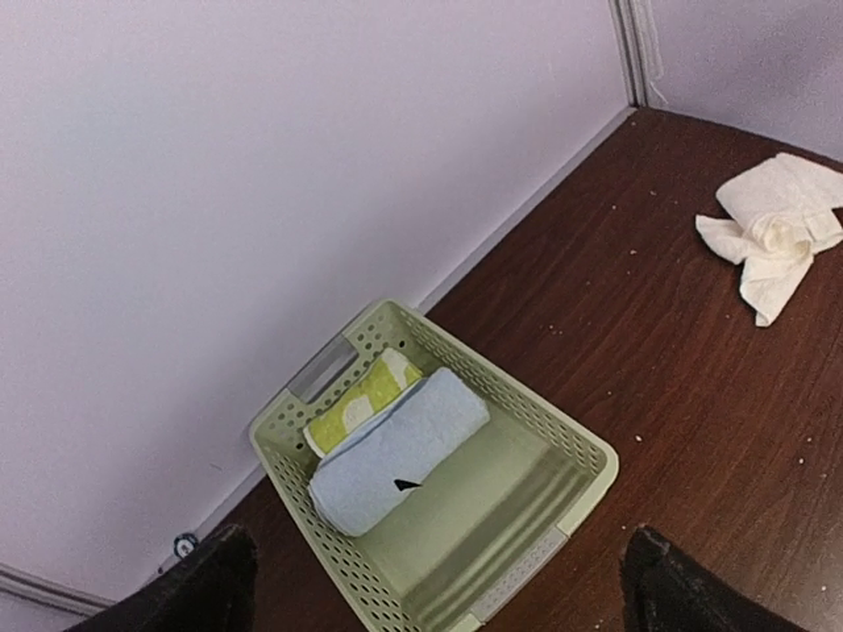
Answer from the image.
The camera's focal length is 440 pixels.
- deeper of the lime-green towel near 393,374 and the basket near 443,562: the lime-green towel
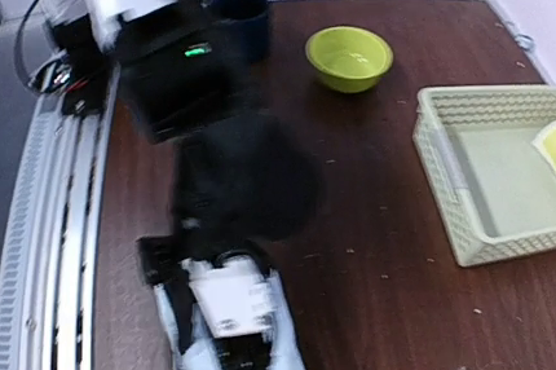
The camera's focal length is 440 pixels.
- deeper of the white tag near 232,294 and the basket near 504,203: the basket
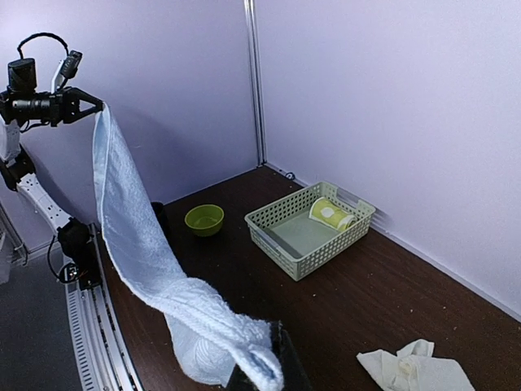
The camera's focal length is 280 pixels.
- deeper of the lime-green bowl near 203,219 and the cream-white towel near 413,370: the lime-green bowl
